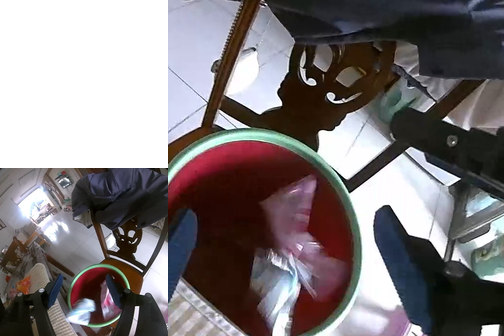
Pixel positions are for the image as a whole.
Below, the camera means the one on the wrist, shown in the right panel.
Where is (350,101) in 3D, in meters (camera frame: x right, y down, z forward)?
(0.026, -0.116, 0.515)

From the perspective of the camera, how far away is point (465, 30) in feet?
1.129

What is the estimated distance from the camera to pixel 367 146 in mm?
1472

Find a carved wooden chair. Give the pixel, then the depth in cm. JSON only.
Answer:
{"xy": [327, 100], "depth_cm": 52.2}

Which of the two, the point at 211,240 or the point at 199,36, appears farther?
the point at 199,36

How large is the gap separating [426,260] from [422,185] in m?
1.542

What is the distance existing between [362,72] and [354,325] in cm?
88.8

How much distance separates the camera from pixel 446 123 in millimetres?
137

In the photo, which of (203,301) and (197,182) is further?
(197,182)

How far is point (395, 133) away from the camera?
153mm

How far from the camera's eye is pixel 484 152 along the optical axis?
113 mm

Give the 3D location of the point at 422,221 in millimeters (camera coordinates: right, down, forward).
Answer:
(431, 267, 1425)

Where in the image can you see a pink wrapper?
(293,212)

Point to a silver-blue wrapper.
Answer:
(276,289)

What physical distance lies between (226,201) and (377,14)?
13.67 inches

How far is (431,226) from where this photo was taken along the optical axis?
4.739 ft

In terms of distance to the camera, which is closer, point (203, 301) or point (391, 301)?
point (203, 301)

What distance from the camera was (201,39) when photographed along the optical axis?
1.248 m

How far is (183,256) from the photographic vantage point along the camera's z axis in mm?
96

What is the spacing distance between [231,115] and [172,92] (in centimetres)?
65.1
